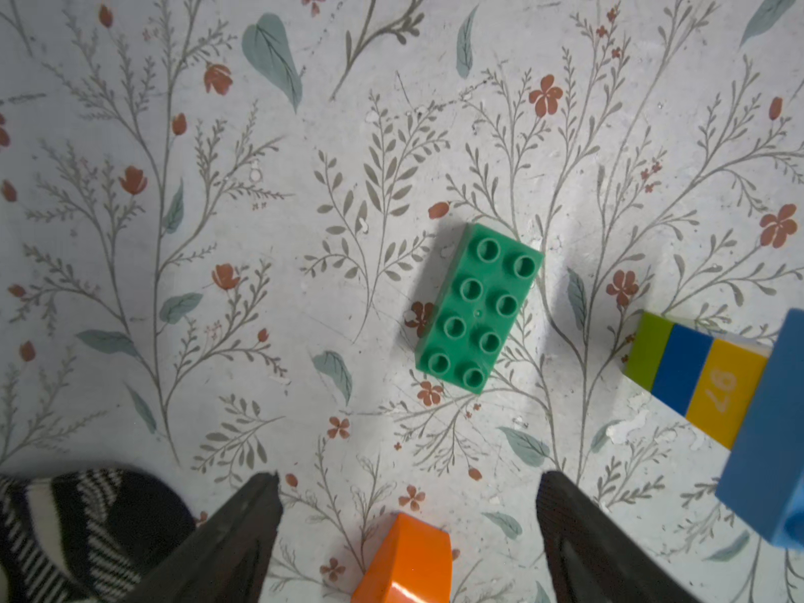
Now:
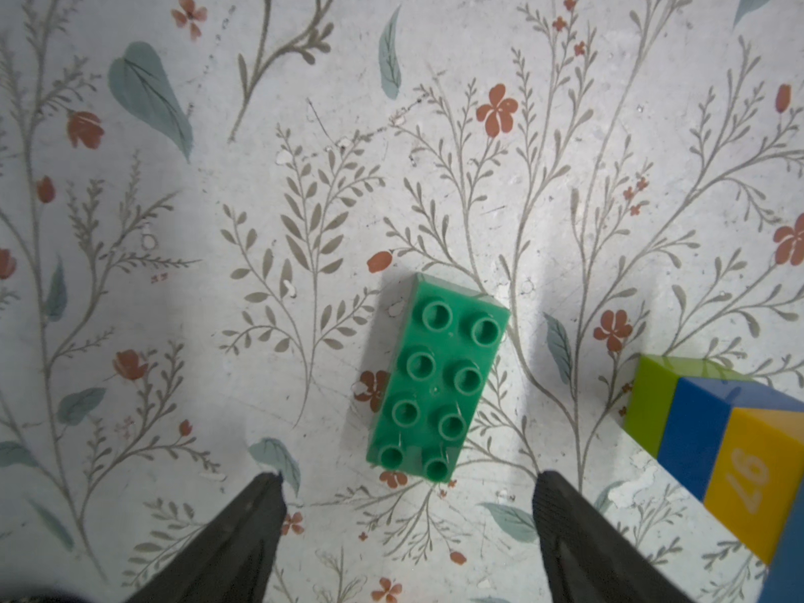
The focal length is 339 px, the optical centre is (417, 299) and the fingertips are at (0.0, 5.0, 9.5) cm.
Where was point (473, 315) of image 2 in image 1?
[514, 254]
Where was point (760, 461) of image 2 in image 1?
[731, 374]
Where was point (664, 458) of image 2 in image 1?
[657, 389]
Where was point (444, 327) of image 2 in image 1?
[493, 259]
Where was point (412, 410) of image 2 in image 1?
[460, 326]
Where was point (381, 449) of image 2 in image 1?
[431, 357]
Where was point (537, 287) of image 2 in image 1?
[564, 244]
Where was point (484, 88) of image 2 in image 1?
[537, 77]
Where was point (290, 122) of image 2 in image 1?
[381, 89]
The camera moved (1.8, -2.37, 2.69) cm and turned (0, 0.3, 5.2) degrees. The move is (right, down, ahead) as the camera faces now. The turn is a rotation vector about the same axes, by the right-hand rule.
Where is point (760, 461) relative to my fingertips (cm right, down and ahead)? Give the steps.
In image 1: (731, 374)
Lens distortion: small
Corrected for the turn = (731, 374) rotated by (0, -0.3, -5.2) degrees = (733, 345)
Shift in y = 345 - 461 = -116 px
Pixels from centre = 345 - 299 = 46 px
Depth = (focal length * move down - pixels from centre * move ahead) / shift = (339 * (-2.37) - 46 * 2.69) / (-116) = (-803.43 - 123.74) / (-116) = -927.17 / (-116) = 8.0 cm
Right of the camera ≈ 8.2 cm
Down from the camera ≈ 3.6 cm
From the fingertips = (right, down, depth) - fingertips = (8.2, 3.6, 8.0) - (0.0, 5.0, 9.5) = (8.2, -1.4, -1.5) cm
Is that point where the fingertips would close? no
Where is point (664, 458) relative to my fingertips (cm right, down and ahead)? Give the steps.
In image 1: (657, 389)
Lens distortion: small
Corrected for the turn = (657, 389) rotated by (0, -0.3, -5.2) degrees = (661, 367)
Shift in y = 367 - 458 = -91 px
Pixels from centre = 367 - 299 = 68 px
Depth = (focal length * move down - pixels from centre * move ahead) / shift = (339 * (-2.37) - 68 * 2.69) / (-91) = (-803.43 - 182.92) / (-91) = -986.35 / (-91) = 10.8 cm
Right of the camera ≈ 7.9 cm
Down from the camera ≈ 4.8 cm
From the fingertips = (right, down, depth) - fingertips = (7.9, 4.8, 10.8) - (0.0, 5.0, 9.5) = (7.9, -0.2, 1.3) cm
Is that point where the fingertips would close? no
